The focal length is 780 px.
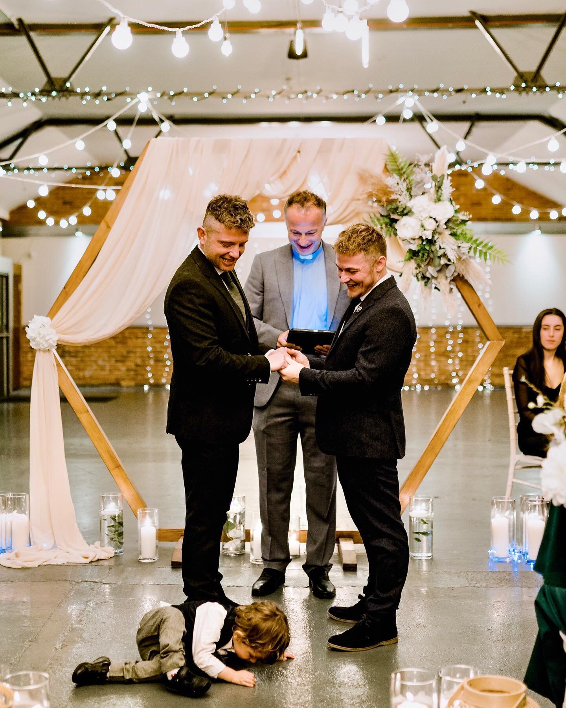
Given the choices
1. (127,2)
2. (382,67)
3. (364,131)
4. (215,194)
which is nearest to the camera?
(215,194)

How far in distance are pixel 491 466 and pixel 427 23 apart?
14.0ft

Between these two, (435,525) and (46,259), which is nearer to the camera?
(435,525)

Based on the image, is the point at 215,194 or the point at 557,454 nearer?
the point at 557,454

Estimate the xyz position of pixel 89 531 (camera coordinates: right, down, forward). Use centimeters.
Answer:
(-119, 109, 479)

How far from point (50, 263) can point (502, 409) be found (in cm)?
824

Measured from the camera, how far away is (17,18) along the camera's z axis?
7297 mm

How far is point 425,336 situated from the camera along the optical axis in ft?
46.4

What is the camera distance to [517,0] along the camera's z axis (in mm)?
7227

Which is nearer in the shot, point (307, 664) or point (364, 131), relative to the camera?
point (307, 664)

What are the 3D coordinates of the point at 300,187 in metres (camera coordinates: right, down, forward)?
(0.10, -0.98, 4.57)

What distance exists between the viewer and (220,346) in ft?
10.1

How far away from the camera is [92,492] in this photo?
19.3ft

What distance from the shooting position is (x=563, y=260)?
1400cm

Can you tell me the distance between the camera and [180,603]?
2.98 meters

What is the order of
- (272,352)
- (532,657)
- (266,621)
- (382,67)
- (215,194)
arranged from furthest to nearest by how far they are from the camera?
(382,67)
(215,194)
(272,352)
(266,621)
(532,657)

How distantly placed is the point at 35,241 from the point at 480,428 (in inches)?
345

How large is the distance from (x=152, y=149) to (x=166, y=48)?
13.6ft

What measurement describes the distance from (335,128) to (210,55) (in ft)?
11.4

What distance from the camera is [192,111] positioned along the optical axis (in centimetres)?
1070

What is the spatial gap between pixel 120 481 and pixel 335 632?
1.83 m

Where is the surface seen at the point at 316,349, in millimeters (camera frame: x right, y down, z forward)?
(155, -19, 3572)

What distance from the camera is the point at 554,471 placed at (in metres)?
1.73
